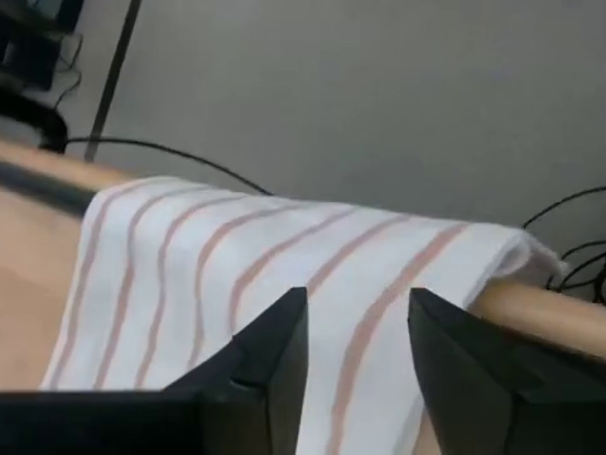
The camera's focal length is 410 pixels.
Prompt: Figure out the depth difference between pixel (82, 374) and the closer pixel (373, 279)
Response: 107 millimetres

Prompt: Going by depth from the camera, is pixel (595, 392) the nearer one relative to pixel (239, 133)? (Y/N)
Response: Y

Prompt: Quick one: pixel (222, 162) or pixel (408, 81), which is farther out from the camera?
Response: pixel (222, 162)

Prompt: What distance separates pixel (8, 46) from pixel (222, 162)?
Response: 1033 millimetres

Prompt: Give the depth of pixel (8, 46) relative to the camera.
Response: 1595 millimetres

